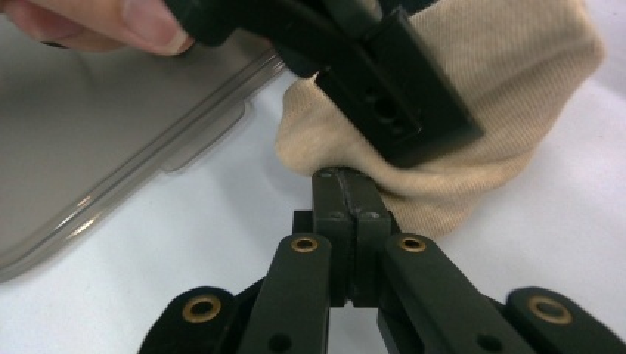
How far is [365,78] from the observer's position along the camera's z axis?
0.061 meters

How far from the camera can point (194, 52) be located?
153 millimetres

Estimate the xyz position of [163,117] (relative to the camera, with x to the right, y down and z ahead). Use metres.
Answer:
(-0.066, -0.026, 0.142)

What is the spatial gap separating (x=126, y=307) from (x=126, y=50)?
0.125m

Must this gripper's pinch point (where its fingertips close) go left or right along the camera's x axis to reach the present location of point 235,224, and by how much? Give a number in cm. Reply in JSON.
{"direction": "left", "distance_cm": 3.8}

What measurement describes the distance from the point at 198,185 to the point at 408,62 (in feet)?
0.319

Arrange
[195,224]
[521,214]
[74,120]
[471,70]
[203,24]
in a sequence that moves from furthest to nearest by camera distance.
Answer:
[74,120]
[195,224]
[521,214]
[471,70]
[203,24]

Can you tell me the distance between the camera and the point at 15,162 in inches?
5.88

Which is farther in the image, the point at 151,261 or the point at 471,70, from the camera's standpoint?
the point at 151,261

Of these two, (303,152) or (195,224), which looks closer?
(303,152)

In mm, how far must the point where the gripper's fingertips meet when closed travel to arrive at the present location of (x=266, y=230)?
29

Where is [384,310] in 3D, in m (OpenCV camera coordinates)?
(0.016, 0.029, 0.070)

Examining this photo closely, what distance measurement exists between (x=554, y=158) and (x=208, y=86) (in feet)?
0.450

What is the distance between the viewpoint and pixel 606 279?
0.303 feet

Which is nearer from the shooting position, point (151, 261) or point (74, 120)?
point (151, 261)

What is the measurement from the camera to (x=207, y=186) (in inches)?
5.07

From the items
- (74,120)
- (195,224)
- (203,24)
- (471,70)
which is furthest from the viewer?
(74,120)

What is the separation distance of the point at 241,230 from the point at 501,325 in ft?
0.299

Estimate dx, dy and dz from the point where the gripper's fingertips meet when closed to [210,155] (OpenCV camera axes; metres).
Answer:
(-0.051, -0.015, 0.021)

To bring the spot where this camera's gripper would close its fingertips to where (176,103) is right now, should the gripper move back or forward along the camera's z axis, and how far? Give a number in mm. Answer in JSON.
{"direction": "forward", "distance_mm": 31}

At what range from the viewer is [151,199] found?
0.431ft

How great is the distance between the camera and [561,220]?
10.0 cm

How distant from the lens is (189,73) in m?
0.149

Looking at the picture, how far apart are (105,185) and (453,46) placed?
5.47 inches

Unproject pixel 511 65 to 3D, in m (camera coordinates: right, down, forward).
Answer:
(0.050, -0.028, 0.079)

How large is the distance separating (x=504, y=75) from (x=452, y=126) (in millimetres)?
23

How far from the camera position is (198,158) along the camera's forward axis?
134mm
